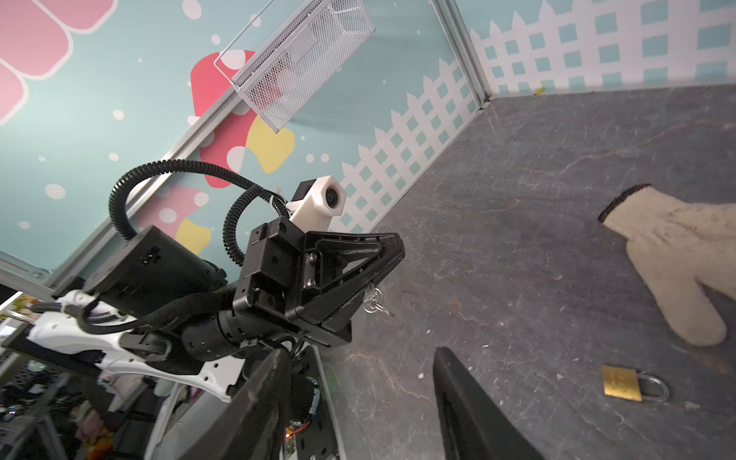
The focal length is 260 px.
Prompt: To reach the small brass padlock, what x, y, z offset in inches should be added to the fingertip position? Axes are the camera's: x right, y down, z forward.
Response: (9.6, 3.5, 5.7)

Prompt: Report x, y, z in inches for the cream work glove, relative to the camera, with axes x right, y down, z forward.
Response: (12.8, 1.3, 10.9)

